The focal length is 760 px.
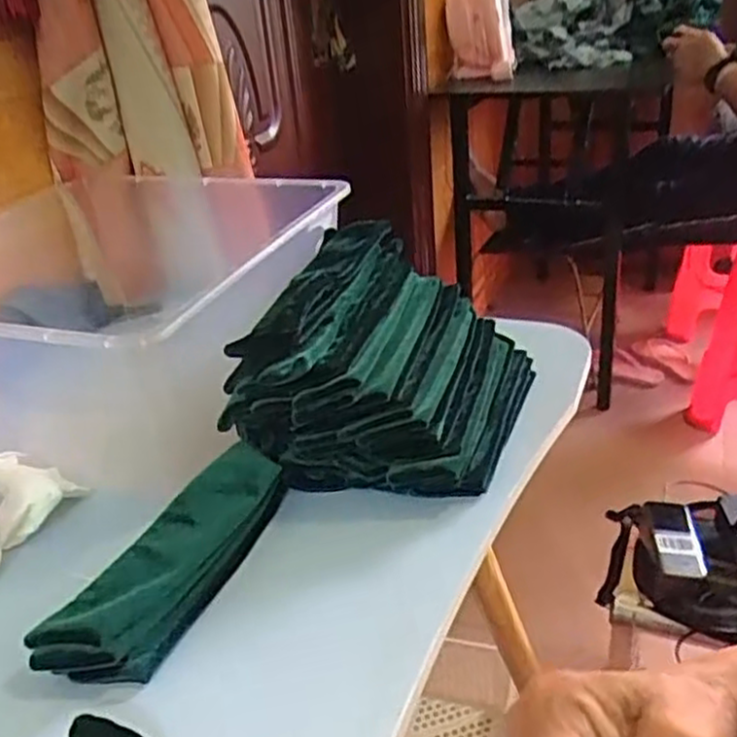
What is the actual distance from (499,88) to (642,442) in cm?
84.0

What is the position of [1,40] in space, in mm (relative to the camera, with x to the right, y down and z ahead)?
(-308, -276, 637)

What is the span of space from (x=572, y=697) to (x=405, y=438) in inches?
8.59

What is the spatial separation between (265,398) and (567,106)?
5.947 feet

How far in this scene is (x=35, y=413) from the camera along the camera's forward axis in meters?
0.551

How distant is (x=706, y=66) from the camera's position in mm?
1407

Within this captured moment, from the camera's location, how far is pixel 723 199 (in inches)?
60.93

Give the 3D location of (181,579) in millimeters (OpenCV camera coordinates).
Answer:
(-105, 118, 424)

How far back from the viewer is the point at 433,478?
48.5 cm

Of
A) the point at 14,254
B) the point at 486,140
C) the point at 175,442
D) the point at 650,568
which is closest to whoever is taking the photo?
the point at 175,442

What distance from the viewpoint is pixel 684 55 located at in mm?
1400

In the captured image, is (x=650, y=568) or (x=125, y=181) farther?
(x=650, y=568)

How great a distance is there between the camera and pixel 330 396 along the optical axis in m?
0.473

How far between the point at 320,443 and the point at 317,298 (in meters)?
0.097

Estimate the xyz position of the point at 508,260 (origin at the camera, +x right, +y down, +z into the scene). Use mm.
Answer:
(352, -273, 1912)

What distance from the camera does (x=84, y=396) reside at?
0.552m

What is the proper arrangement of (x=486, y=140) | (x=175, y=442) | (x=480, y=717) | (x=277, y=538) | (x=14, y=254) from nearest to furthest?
1. (x=277, y=538)
2. (x=175, y=442)
3. (x=14, y=254)
4. (x=480, y=717)
5. (x=486, y=140)

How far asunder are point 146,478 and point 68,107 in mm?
344

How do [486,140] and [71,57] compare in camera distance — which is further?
[486,140]

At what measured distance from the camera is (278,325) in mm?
482

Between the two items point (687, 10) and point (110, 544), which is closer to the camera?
point (110, 544)

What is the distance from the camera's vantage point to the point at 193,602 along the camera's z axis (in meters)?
0.427

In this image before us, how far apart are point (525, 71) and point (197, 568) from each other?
1510mm
